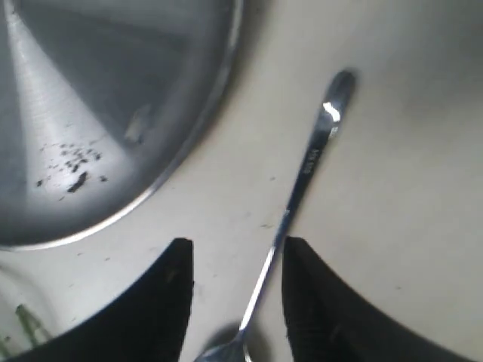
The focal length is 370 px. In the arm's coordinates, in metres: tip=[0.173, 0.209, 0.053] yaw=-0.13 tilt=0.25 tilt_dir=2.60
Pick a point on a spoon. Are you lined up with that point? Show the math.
Spoon: pixel (234, 351)
Spot straight below the gripper: (267, 198)
Offset right in the picture: about -0.014 m
Offset up in the picture: about -0.088 m
Picture right, in the arm's axes = (cos(yaw), sin(yaw)) = (cos(-0.13), sin(-0.13)) = (0.992, -0.130)
Picture up, in the arm's axes = (-sin(yaw), cos(yaw)) = (0.130, 0.992)
Move = offset right * picture right + offset up * picture up = -0.014 * (0.992, -0.130) + (-0.088) * (0.130, 0.992) = (-0.025, -0.085) m
Target = tip + move = (0.173, 0.209) + (-0.025, -0.085) = (0.148, 0.124) m
Distance to move = sqrt((-0.025)^2 + (-0.085)^2) = 0.089 m
Lined up (within 0.02 m)? 0.089 >= 0.02, so no
